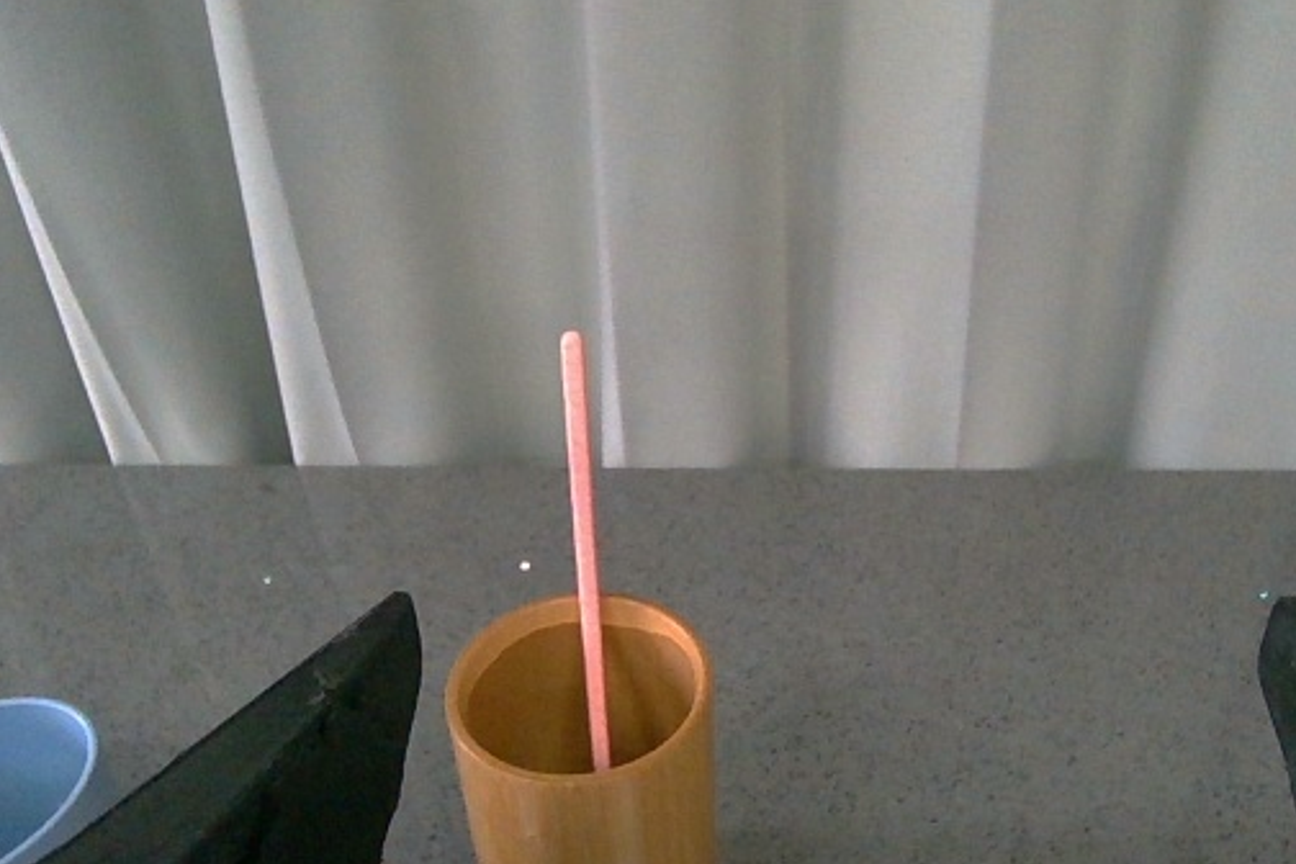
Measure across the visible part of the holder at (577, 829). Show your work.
Physical size: about 7.5 cm
Edges: (466, 800), (713, 794)
Size in the image = sqrt((713 - 466)^2 + (800 - 794)^2) = 247 px
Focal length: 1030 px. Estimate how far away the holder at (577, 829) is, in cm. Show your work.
Depth = focal length * physical size / size in the image = 1030 * 7.5 / 247 = 31.3 cm
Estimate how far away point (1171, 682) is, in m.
0.484
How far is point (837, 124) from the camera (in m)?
0.550
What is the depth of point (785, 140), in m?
0.560
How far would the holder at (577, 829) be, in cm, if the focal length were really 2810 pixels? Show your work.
Depth = focal length * physical size / size in the image = 2810 * 7.5 / 247 = 85.3 cm
